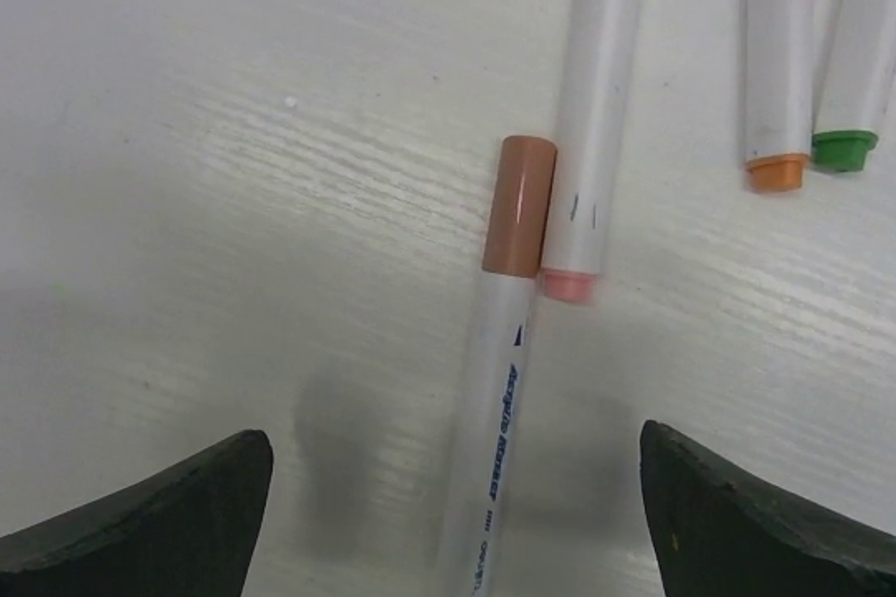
Give the depth of the pink-ended pen @ (597, 121) relative to the camera. I need it in millimeters.
Answer:
about 140 mm
Give the depth of the brown cap @ (519, 205) relative to the camera. I need it in millimeters.
Answer:
about 144 mm
Give the depth of the green-ended pen @ (853, 57) relative to the camera. I need it in millimeters.
Answer:
about 134 mm
